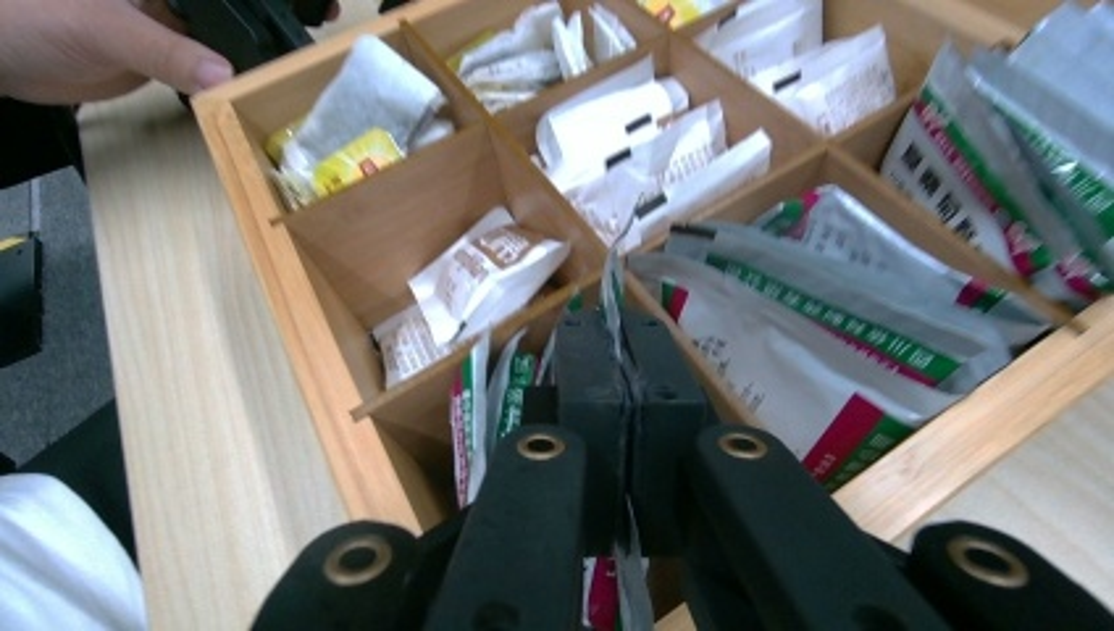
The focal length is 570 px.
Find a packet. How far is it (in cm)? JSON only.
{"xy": [482, 282], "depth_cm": 16.1}
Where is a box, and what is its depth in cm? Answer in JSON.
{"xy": [337, 253], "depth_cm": 18.0}
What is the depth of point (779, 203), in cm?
14.2
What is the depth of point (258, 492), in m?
0.197
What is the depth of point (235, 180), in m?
0.174
